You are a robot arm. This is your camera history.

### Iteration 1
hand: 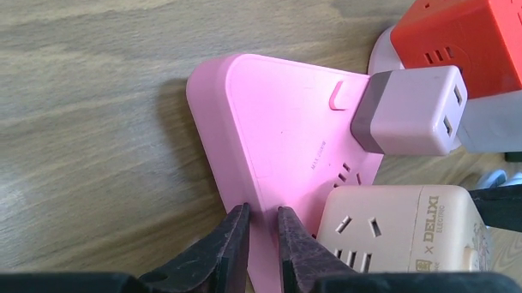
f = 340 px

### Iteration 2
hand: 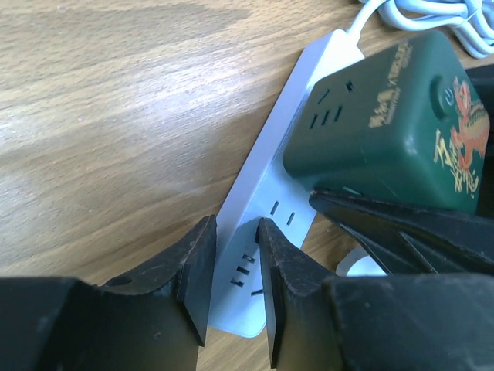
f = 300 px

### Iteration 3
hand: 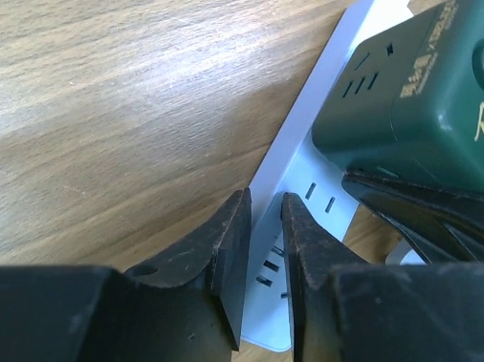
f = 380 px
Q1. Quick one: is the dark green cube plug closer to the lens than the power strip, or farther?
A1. closer

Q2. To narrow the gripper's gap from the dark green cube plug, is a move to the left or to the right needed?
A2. right

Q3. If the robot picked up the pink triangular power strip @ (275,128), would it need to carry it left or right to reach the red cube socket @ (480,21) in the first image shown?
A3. right

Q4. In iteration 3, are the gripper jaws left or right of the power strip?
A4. left

